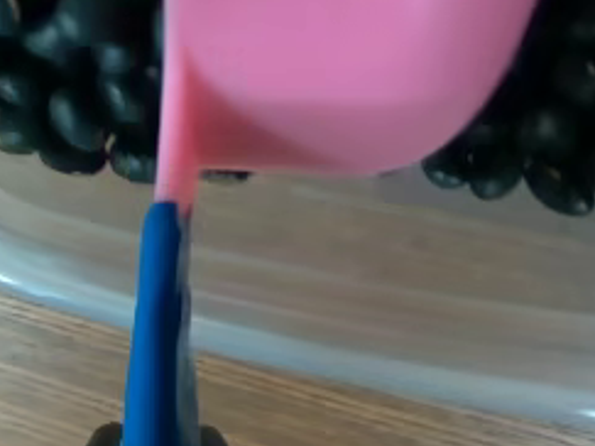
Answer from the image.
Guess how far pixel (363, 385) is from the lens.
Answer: About 19.0 cm from the camera.
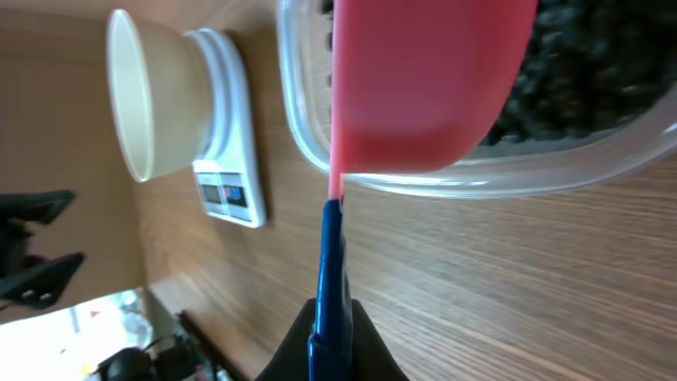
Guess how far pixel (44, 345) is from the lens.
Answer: About 194.8 cm from the camera.
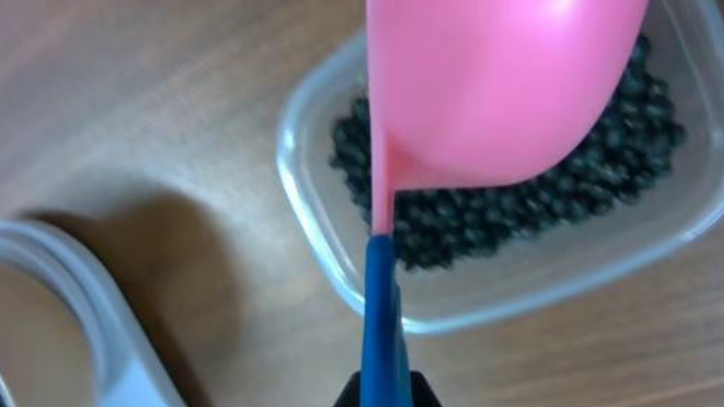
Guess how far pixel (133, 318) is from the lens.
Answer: About 30.8 cm from the camera.
